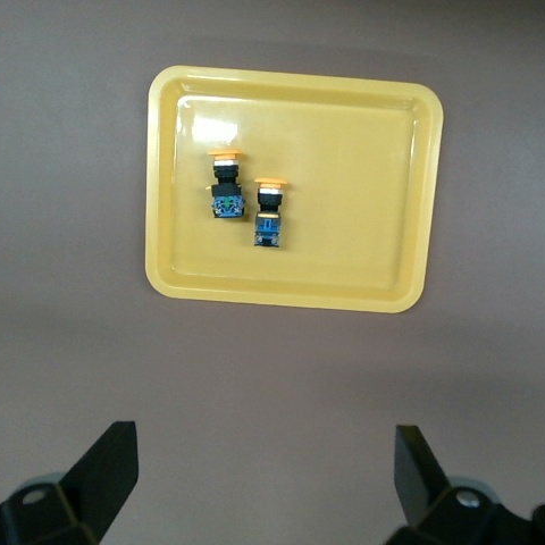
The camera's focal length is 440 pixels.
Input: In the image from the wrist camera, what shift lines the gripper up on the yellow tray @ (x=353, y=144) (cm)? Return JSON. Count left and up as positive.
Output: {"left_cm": -8, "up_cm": 17}
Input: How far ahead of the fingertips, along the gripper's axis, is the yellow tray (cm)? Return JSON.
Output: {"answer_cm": 38}
